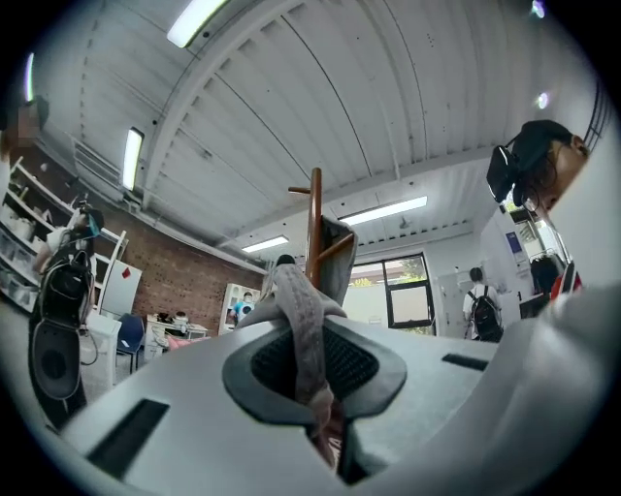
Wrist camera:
**Question:** For this image, determine the depth of the spot at 351,145. (Unit: metres) Leave out the unit.
**Answer:** 1.33

**Question:** For this image, determine the depth of the spot at 302,140. (Unit: metres) Leave out the unit.
**Answer:** 1.31

**Question:** For this image, determine the depth of the spot at 374,309. (Unit: metres) Leave out the unit.
**Answer:** 3.05

**Question:** For this image, determine the depth of the spot at 250,229. (Unit: metres) Leave out the unit.
**Answer:** 2.69

**Question:** For this image, determine the depth of the spot at 211,203. (Unit: metres) Leave out the unit.
**Answer:** 2.21

